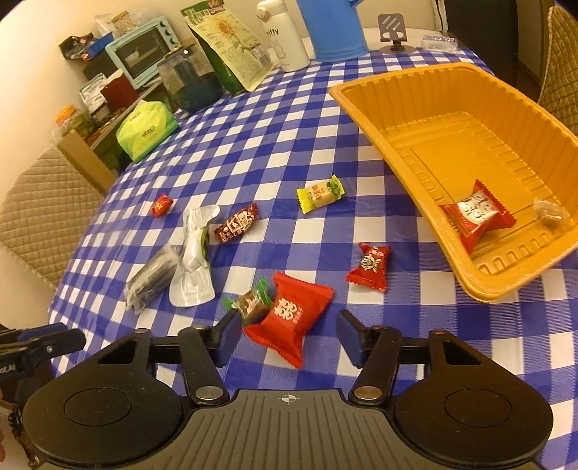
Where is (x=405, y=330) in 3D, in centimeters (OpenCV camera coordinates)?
(8.4, 5.8, 17.5)

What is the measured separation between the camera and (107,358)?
66 millimetres

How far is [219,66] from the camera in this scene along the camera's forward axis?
47.8 centimetres

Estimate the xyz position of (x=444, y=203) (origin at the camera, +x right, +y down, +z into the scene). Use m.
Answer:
(0.144, -0.043, 0.218)

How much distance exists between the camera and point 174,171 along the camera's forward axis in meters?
0.420

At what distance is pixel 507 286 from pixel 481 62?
567 millimetres

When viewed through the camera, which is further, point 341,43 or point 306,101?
point 341,43

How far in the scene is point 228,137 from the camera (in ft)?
1.379

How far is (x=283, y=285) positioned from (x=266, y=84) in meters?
0.508

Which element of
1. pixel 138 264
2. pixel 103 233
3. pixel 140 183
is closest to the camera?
pixel 138 264

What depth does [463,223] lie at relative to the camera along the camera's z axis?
17.1cm

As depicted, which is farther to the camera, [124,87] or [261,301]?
[124,87]

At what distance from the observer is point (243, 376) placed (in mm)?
195

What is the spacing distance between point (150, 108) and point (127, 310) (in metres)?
0.463

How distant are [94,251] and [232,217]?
309 millimetres

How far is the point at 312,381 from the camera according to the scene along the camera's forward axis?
0.583 ft

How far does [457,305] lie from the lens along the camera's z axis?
0.170 metres

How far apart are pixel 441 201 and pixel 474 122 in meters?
0.161

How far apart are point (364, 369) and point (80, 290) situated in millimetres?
458

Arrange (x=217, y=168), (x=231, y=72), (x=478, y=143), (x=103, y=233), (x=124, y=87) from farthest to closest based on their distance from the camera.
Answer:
(x=124, y=87)
(x=231, y=72)
(x=103, y=233)
(x=217, y=168)
(x=478, y=143)

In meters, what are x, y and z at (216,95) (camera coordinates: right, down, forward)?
(-0.171, -0.368, 0.555)

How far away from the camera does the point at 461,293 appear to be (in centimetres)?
17.3
